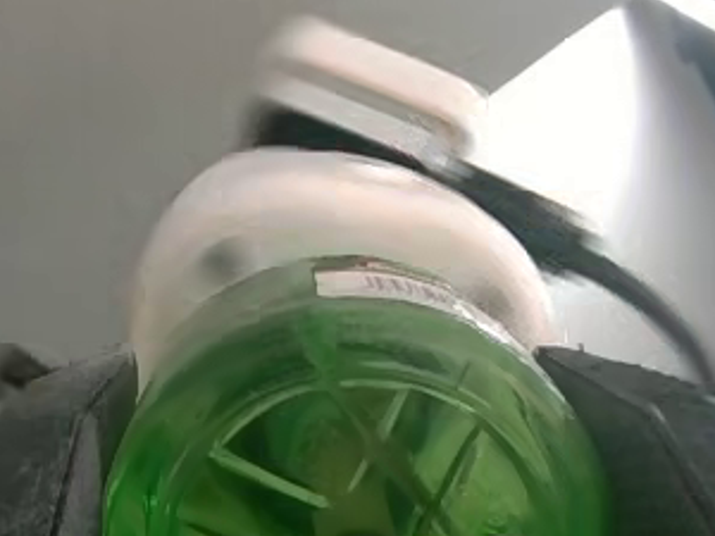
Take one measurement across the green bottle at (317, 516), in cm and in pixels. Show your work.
Physical size ≈ 4.2 cm
Edge pixels: (107, 506), (607, 531)
Size in pixels = √((607 − 107)² + (531 − 506)²) = 501 px
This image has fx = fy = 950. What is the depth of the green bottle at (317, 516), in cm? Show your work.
Distance from the camera = focal length × physical size / size in pixels = 950 × 4.2 / 501 = 8.0 cm
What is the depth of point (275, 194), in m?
0.124
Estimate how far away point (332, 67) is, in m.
0.164
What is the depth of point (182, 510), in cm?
8.1
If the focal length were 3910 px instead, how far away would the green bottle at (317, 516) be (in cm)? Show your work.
Distance from the camera = focal length × physical size / size in pixels = 3910 × 4.2 / 501 = 32.8 cm
